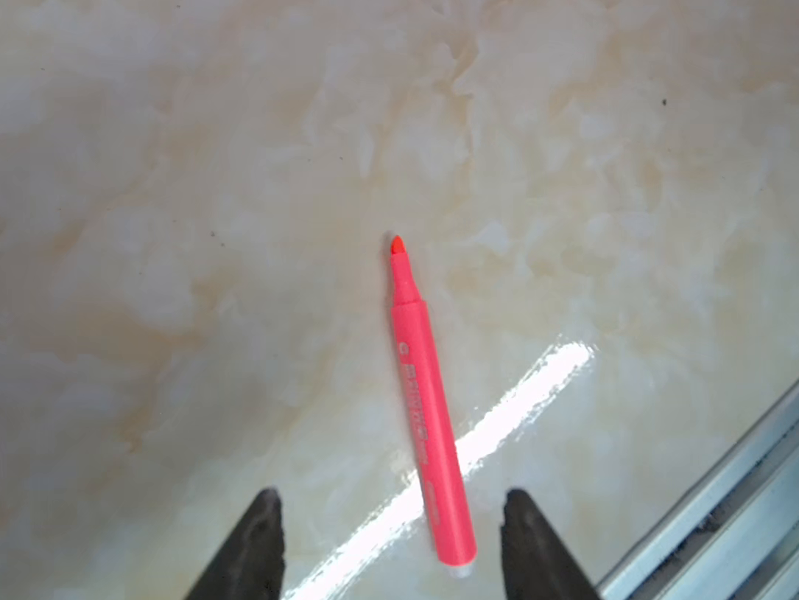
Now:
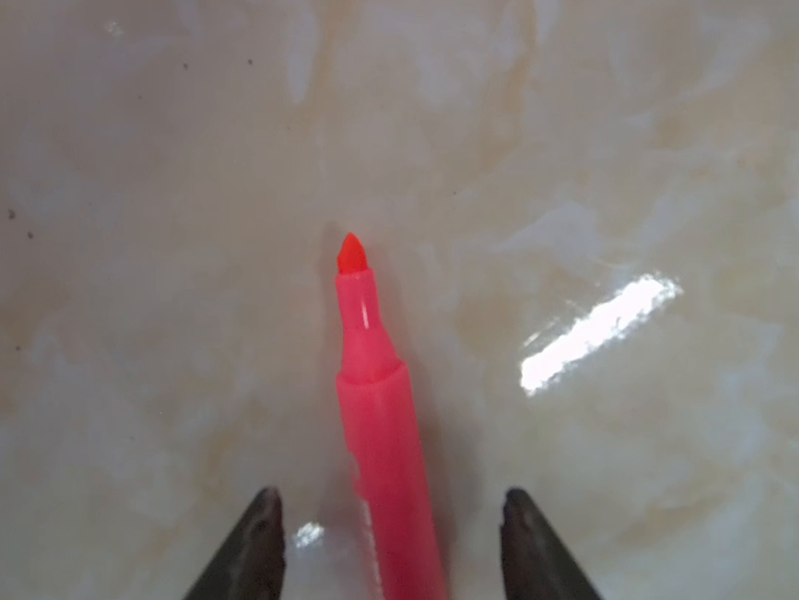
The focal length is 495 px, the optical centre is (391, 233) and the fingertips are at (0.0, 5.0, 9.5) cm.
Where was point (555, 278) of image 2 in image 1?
[490, 259]
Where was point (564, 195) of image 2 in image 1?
[491, 219]
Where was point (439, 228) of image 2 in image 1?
[434, 236]
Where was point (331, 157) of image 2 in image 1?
[382, 201]
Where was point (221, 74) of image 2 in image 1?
[326, 163]
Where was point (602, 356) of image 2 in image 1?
[515, 296]
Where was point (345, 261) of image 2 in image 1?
[394, 247]
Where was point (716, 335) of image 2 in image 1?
[565, 282]
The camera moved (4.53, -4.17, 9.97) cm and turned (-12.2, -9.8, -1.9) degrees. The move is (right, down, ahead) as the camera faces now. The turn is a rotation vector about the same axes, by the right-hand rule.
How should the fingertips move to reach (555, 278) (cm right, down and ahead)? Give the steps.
Match in image 1: (490, 259)
Lens distortion: small
Corrected for the turn = (490, 259) rotated by (12.2, 9.8, 1.9) degrees = (585, 156)
Shift in y = 156 - 278 = -122 px
Pixels from centre = 156 - 233 = -77 px
Depth = (focal length · move down - pixels from centre · move ahead) / shift = (495 · (-4.17) - (-77) · 9.97) / (-122) = (-2064.15 - (-767.69)) / (-122) = -1296.46 / (-122) = 10.6 cm
Right of the camera = (x - centre x) · depth / focal length = (555 - 391) · 10.6 / 495 = 3.5 cm
Down from the camera = (y - centre y) · depth / focal length = (278 - 233) · 10.6 / 495 = 1.0 cm
From the fingertips = (right, down, depth) - fingertips = (3.5, 1.0, 10.6) - (0.0, 5.0, 9.5) = (3.5, -4.0, 1.1) cm
Between the fingers? no
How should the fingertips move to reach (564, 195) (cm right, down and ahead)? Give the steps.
Match in image 1: (491, 219)
Lens distortion: small
Corrected for the turn = (491, 219) rotated by (12.2, 9.8, 1.9) degrees = (590, 113)
Shift in y = 113 - 195 = -82 px
Pixels from centre = 113 - 233 = -120 px
Depth = (focal length · move down - pixels from centre · move ahead) / shift = (495 · (-4.17) - (-120) · 9.97) / (-82) = (-2064.15 - (-1196.4)) / (-82) = -867.75 / (-82) = 10.6 cm
Right of the camera = (x - centre x) · depth / focal length = (564 - 391) · 10.6 / 495 = 3.7 cm
Down from the camera = (y - centre y) · depth / focal length = (195 - 233) · 10.6 / 495 = -0.8 cm
From the fingertips = (right, down, depth) - fingertips = (3.7, -0.8, 10.6) - (0.0, 5.0, 9.5) = (3.7, -5.8, 1.1) cm
Between the fingers? no
